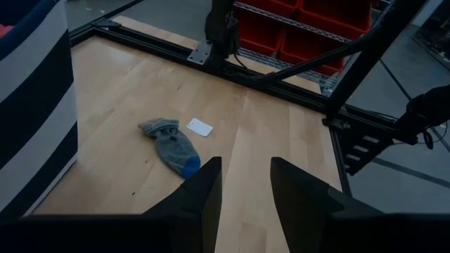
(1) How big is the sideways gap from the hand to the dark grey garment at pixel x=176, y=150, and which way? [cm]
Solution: About 10.4 cm to the left, I think.
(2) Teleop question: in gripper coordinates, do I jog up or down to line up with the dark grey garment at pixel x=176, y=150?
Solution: You'd move down.
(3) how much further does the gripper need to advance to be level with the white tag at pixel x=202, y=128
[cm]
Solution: About 36.9 cm, forward only.
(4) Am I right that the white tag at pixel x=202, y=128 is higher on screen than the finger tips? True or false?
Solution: True.
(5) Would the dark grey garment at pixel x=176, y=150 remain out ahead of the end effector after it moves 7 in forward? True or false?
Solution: True.
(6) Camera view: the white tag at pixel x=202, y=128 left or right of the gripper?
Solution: Hmm, left.
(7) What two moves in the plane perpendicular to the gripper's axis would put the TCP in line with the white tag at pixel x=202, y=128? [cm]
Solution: Shift 6.5 cm to the left and 11.4 cm down.
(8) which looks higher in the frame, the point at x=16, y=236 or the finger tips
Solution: The finger tips are higher in the frame.
